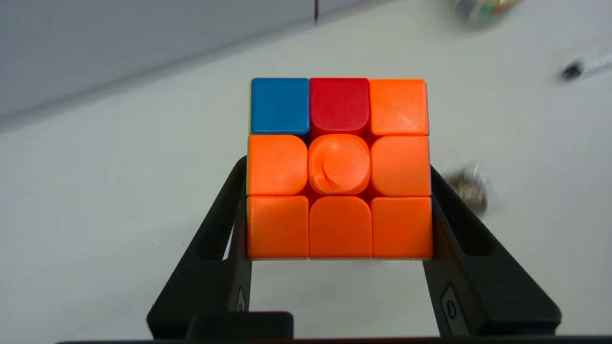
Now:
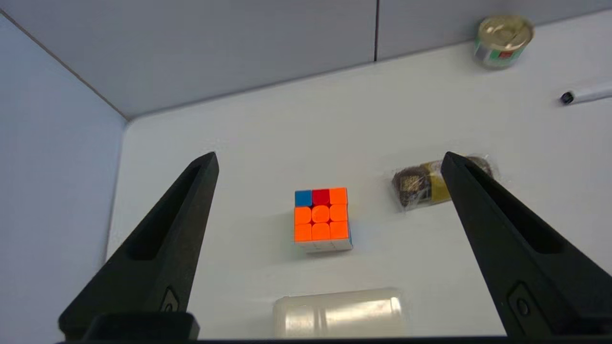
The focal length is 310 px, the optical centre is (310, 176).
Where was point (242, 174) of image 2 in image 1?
[153, 221]
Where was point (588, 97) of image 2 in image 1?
[600, 67]
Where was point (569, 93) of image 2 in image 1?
[575, 64]
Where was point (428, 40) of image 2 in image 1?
out of view
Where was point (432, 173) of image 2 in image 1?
hidden
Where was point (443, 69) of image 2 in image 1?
[416, 32]
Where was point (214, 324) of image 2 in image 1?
out of view
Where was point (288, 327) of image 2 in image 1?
out of view
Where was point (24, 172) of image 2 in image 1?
out of view
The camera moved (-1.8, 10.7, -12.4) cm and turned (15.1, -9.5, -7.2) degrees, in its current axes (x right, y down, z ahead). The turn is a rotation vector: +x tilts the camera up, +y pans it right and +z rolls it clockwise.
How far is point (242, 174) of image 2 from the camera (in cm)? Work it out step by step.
In image 1: (153, 221)
Lens distortion: small
Without the rotation = (153, 221) rotated by (-15.1, 9.5, 7.2) degrees = (196, 286)
Disparity in y = 286 - 174 = 112 px
Pixels from centre = 286 - 176 = 110 px
Depth = (focal length × move down - pixels from centre × move ahead) / disparity = (310 × 10.7 - 110 × (-12.4)) / 112 = (3317 - (-1364)) / 112 = 4681 / 112 = 41.8 cm
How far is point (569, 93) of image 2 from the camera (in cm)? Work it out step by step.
In image 1: (575, 64)
Lens distortion: small
Without the rotation = (575, 64) rotated by (-15.1, 9.5, 7.2) degrees = (671, 179)
Disparity in x = 671 - 569 = 102 px
Pixels from centre = 671 - 310 = 361 px
Depth = (focal length × move right - pixels from centre × move ahead) / disparity = (310 × (-1.8) - 361 × (-12.4)) / 102 = (-558 - (-4476.4)) / 102 = 3918.4 / 102 = 38.4 cm
